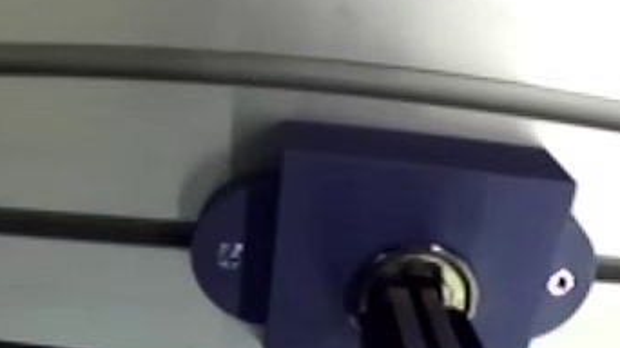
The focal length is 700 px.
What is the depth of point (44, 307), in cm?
21.1
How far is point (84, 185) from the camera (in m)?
0.191
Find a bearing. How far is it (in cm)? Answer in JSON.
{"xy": [452, 269], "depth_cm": 17.2}
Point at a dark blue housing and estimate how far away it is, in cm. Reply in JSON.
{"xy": [330, 218], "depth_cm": 16.9}
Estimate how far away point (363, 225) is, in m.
0.170
